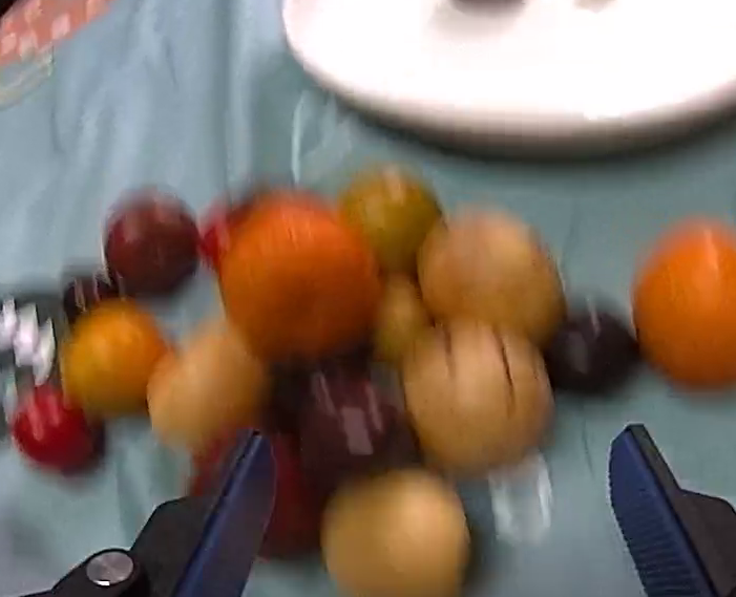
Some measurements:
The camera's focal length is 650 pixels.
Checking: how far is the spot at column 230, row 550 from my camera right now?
9.6 cm.
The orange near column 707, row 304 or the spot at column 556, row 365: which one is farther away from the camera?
The spot at column 556, row 365.
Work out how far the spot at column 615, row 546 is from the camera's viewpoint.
16.0 cm.
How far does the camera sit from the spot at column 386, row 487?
15.5 cm.
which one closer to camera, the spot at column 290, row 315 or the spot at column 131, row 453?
The spot at column 290, row 315.
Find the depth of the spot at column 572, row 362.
17.7 cm.
